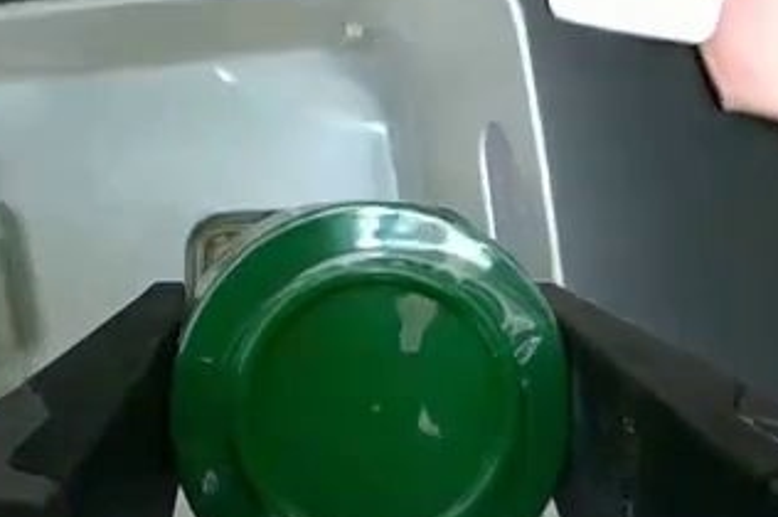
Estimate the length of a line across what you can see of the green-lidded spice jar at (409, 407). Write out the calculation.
Real span ~ 4.3 cm
Edge pixels: (171, 407), (569, 407)
Apparent span = 569 - 171 = 398 px
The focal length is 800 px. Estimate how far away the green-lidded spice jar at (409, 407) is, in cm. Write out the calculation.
Depth = focal length * real span / apparent span = 800 * 4.3 / 398 = 8.6 cm
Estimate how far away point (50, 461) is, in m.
0.061
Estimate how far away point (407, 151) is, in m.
0.232
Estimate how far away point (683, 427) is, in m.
0.067
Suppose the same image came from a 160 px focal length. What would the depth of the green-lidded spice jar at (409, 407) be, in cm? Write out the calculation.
Depth = focal length * real span / apparent span = 160 * 4.3 / 398 = 1.7 cm
